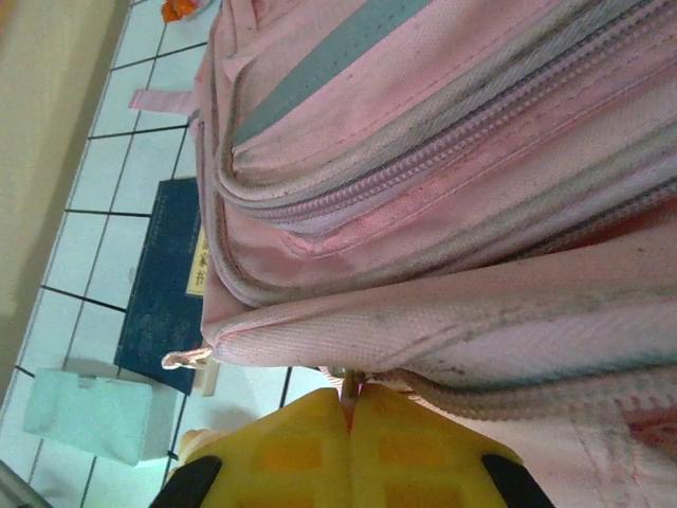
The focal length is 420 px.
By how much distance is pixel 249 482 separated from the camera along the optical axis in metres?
0.058

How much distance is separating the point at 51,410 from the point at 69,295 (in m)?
0.137

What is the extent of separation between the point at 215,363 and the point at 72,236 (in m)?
0.309

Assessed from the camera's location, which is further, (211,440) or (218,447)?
(211,440)

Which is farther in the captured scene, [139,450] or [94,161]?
[94,161]

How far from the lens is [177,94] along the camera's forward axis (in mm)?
461

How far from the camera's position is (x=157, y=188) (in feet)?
1.395

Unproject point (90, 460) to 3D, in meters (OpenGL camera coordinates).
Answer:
(-0.234, -0.191, -0.391)

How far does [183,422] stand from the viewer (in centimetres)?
34.0

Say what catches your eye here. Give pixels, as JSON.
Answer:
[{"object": "backpack", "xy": [444, 139]}]

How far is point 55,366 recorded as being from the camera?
1.510ft

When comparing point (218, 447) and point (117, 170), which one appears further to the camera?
point (117, 170)

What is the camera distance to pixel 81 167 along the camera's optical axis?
1.769ft

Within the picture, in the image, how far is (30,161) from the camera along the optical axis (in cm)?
56.8

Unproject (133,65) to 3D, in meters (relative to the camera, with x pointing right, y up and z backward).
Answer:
(-0.264, 0.249, -0.534)

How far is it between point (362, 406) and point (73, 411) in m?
0.406

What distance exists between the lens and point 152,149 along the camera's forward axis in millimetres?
462

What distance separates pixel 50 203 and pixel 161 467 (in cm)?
44.2
